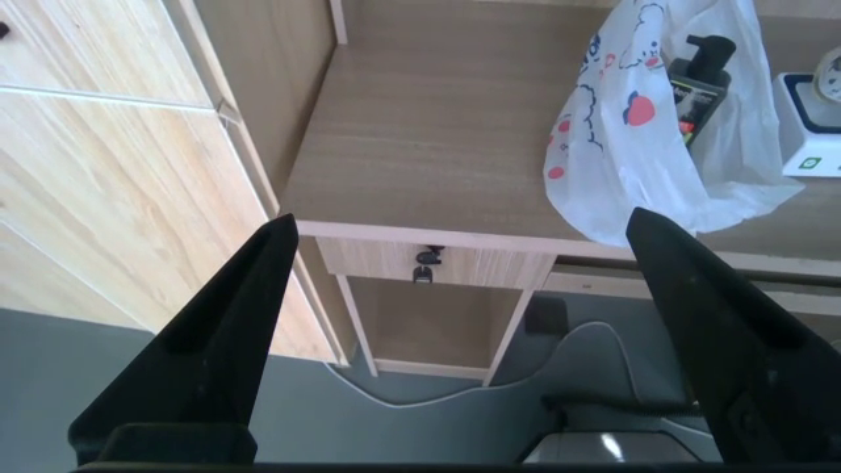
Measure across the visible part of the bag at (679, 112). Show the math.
Physical span: about 24.8 cm
Edge pixels: (548, 148), (770, 88)
Apparent span = sqrt((770 - 548)^2 + (148 - 88)^2) = 230 px
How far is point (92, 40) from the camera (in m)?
0.366
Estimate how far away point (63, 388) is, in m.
1.120
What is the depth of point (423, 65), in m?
0.635
